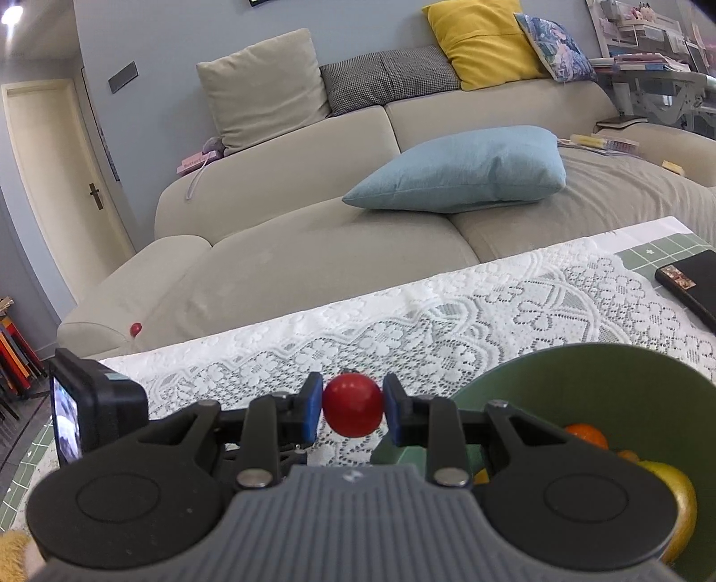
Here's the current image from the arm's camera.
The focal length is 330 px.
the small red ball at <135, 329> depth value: 67.8 cm
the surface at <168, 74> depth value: 104.3 cm
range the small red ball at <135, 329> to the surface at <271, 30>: 120.8 cm
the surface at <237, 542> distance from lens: 3.6 cm
